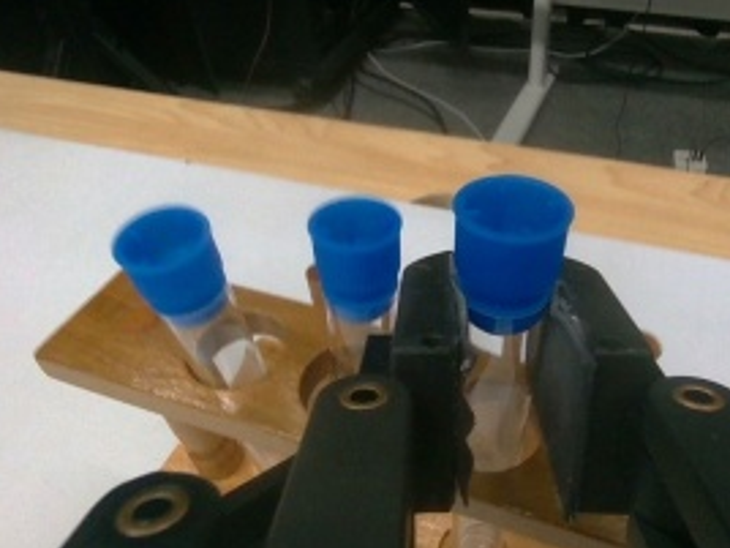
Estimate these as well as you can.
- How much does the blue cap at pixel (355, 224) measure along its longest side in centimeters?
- 2.2 centimetres
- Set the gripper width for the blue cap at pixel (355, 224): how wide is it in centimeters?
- 1.4 centimetres
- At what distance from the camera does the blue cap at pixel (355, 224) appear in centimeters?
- 10.4 centimetres
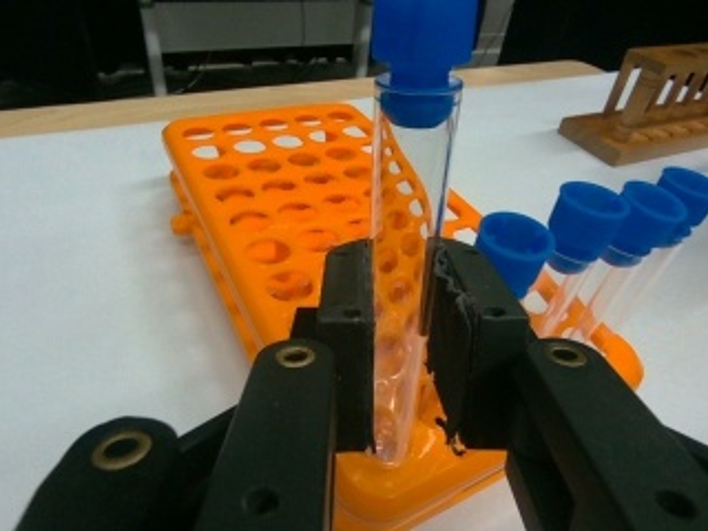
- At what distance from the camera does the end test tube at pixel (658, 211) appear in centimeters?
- 12.2 centimetres
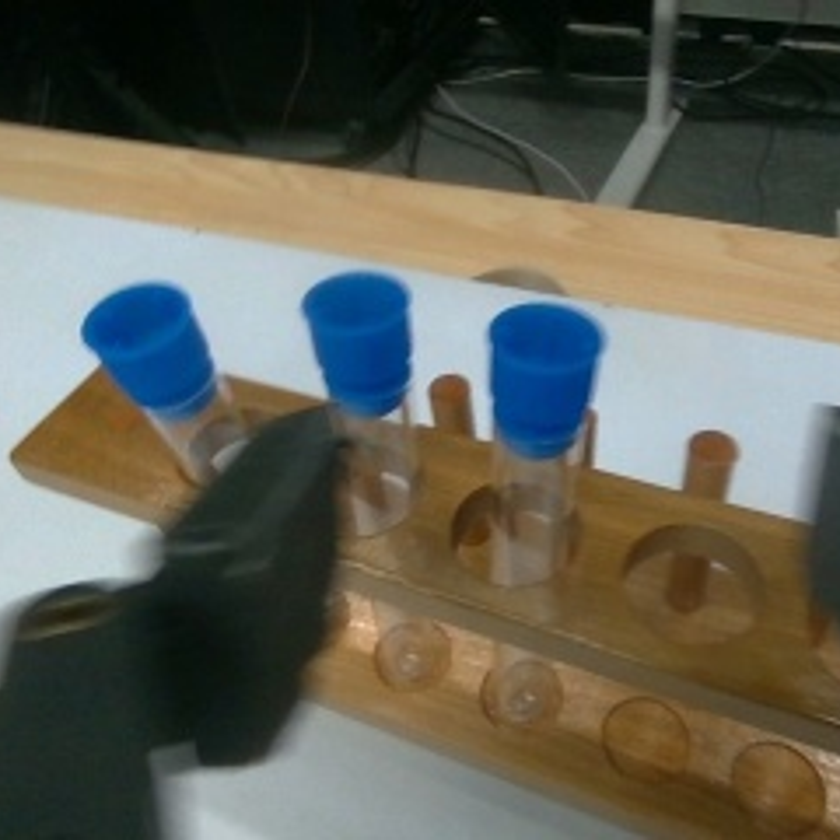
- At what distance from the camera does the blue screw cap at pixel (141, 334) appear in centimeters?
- 11.9 centimetres
